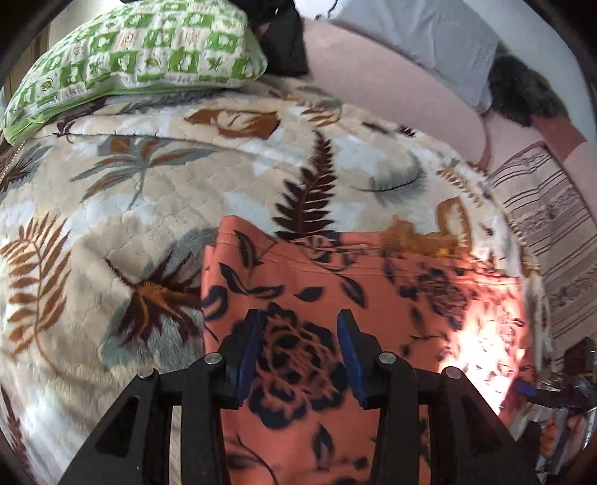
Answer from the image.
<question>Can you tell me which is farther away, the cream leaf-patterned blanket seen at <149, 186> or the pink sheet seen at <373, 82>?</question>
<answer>pink sheet</answer>
